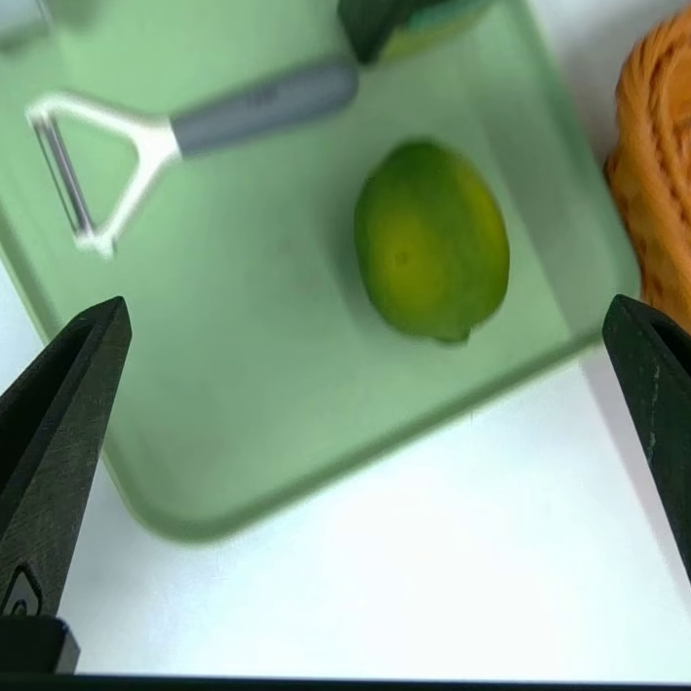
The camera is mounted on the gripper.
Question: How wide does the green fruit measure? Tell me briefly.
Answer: The breadth of the green fruit is about 61 millimeters.

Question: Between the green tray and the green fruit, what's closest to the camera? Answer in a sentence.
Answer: Of the green fruit and the green tray, the one nearer the lens is the green fruit.

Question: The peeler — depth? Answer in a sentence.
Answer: The distance from the camera to the peeler is 279 millimeters.

